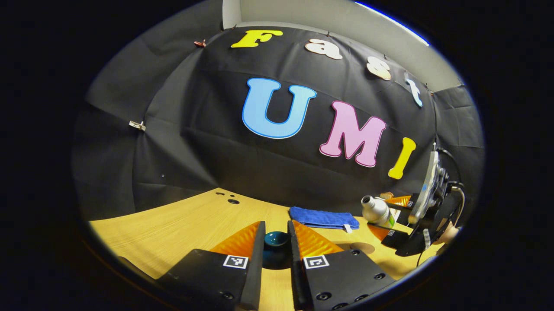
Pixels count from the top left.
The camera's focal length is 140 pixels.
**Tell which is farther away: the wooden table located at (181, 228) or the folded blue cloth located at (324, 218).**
The folded blue cloth.

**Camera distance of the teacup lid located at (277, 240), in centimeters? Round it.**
11 cm.

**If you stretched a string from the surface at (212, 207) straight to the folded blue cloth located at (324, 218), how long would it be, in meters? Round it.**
0.46 m.

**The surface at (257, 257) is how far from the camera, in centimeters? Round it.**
7 cm.

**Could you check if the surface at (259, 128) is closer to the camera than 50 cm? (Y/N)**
N.

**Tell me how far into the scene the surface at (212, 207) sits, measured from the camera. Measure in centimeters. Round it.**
44 cm.

